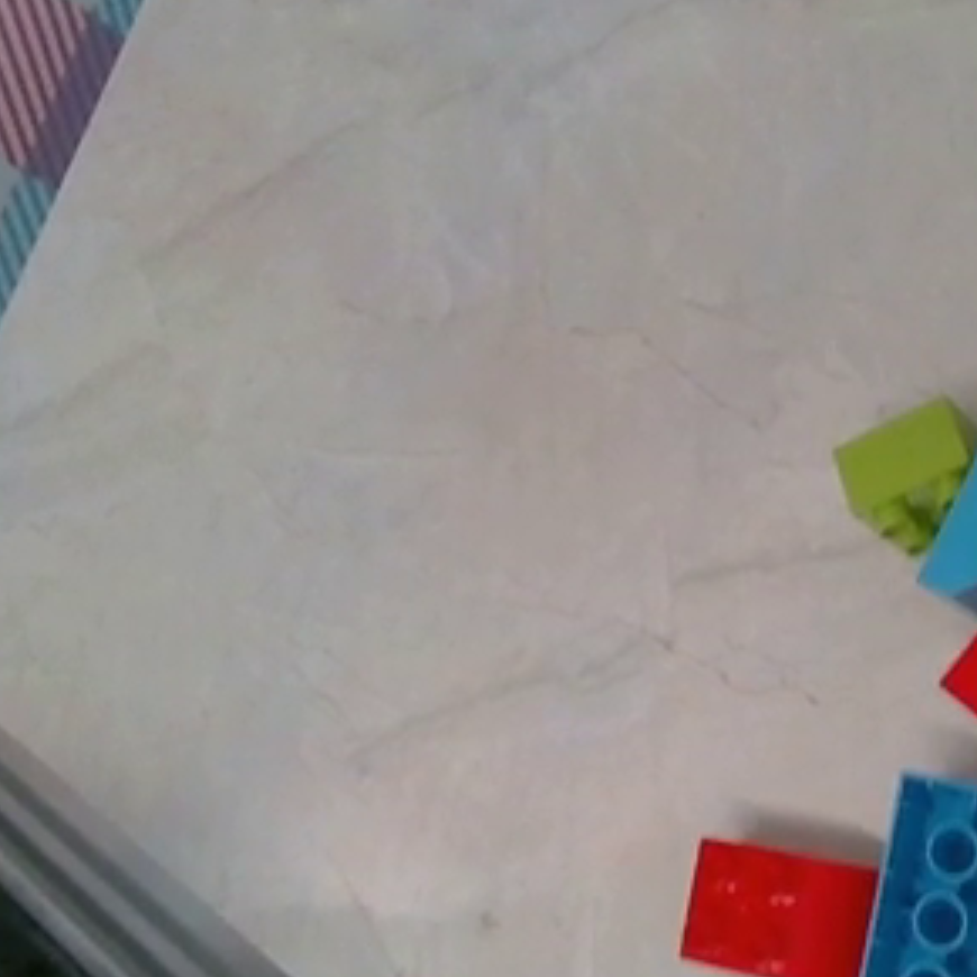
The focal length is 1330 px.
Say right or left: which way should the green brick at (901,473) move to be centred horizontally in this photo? left
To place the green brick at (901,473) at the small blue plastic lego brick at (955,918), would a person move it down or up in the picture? down
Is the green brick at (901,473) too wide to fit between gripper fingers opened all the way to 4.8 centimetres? no
